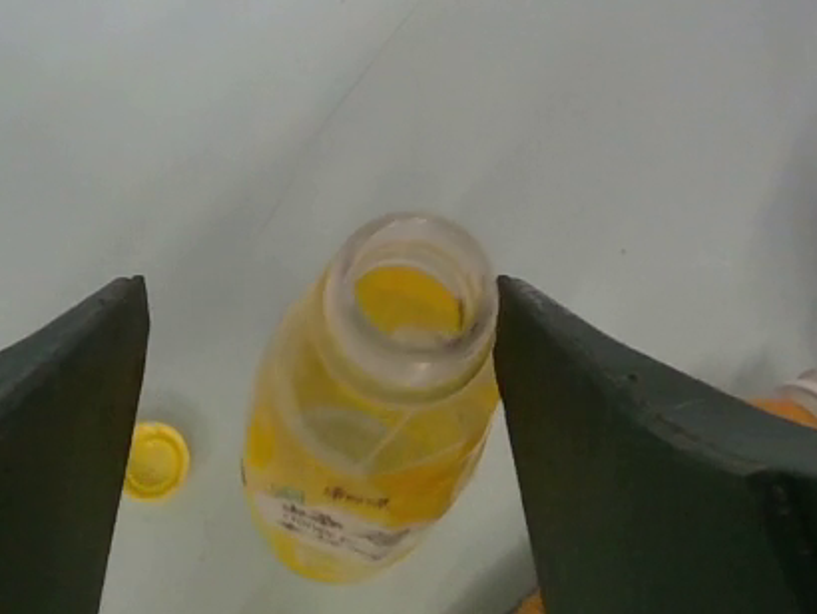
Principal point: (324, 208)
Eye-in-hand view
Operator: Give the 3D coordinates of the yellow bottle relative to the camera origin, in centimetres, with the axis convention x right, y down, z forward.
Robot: (0.9, 3.7, 13.4)
